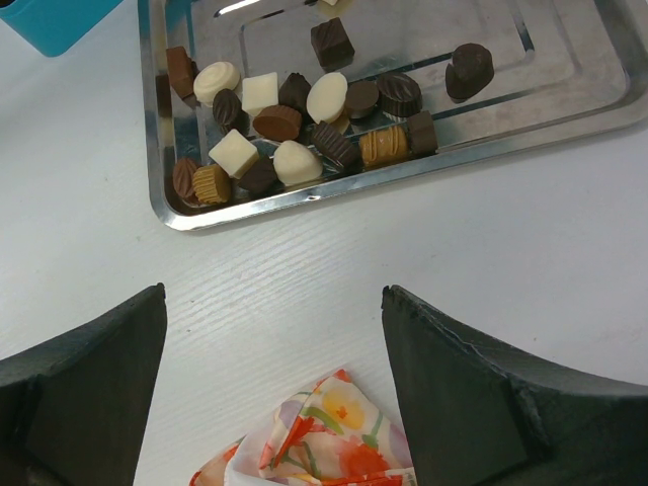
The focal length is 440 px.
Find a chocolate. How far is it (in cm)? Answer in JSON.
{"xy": [397, 86], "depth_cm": 29.7}
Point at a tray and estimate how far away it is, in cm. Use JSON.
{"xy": [584, 65], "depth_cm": 28.1}
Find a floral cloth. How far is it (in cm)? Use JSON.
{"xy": [334, 446], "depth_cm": 25.3}
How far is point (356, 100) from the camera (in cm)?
30.1
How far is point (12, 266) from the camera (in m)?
0.368
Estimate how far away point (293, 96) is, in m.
0.311
